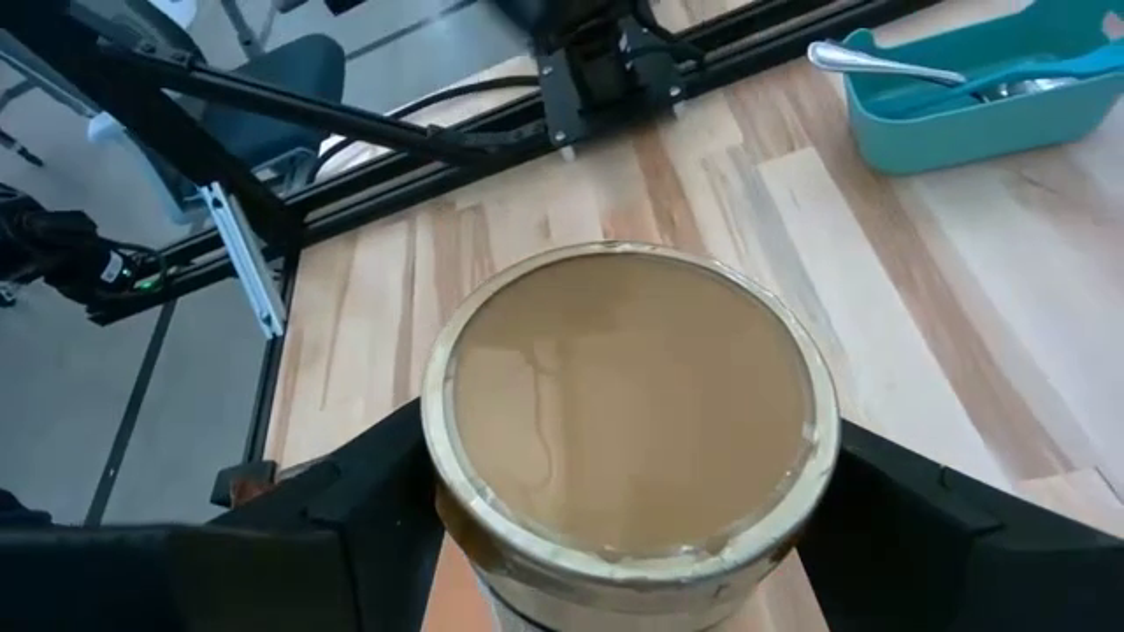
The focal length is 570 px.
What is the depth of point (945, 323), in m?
0.336
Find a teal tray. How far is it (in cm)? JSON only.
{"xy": [961, 134], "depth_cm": 35.7}
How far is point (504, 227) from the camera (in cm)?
51.3
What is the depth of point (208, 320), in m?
2.056
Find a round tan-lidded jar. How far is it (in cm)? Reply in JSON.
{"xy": [629, 415], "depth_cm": 8.3}
